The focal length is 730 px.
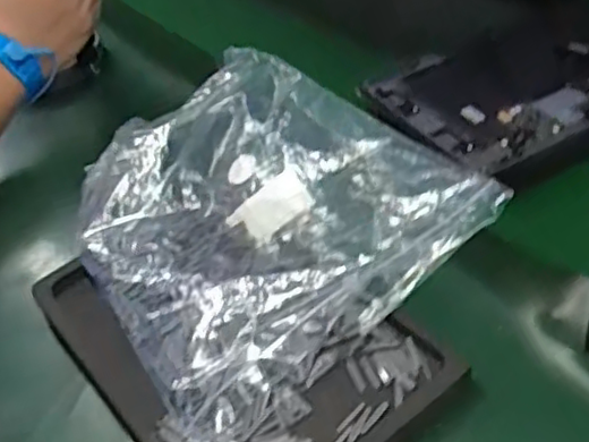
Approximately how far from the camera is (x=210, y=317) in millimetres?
419

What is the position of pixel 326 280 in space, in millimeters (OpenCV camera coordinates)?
(19, 35, 433)

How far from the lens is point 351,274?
0.425 m

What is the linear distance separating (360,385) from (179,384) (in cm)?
9.8

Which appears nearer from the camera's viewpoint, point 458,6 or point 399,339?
point 399,339

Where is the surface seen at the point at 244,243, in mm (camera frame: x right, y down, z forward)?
(-33, 14, 480)

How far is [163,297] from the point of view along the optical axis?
1.446ft

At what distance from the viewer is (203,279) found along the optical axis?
0.445 m

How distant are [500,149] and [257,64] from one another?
209 mm

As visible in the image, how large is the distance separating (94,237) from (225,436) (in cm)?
18.4

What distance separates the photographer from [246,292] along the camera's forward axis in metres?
0.430

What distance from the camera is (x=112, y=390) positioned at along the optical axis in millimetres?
418

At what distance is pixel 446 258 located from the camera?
1.387 feet

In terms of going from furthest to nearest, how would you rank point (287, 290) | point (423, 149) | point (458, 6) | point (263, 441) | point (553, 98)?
point (458, 6), point (553, 98), point (423, 149), point (287, 290), point (263, 441)

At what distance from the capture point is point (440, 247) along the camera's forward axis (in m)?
0.419

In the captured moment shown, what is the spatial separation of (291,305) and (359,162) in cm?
12.2

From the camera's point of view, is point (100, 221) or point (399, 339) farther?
point (100, 221)

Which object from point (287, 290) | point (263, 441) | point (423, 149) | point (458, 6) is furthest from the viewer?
point (458, 6)

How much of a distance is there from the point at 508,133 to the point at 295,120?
15.8 cm

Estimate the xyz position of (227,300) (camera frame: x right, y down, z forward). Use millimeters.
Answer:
(-39, 46, 427)

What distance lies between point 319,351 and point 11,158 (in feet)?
1.245

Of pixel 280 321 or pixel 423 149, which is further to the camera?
pixel 423 149

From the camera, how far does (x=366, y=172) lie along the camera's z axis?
1.589 feet
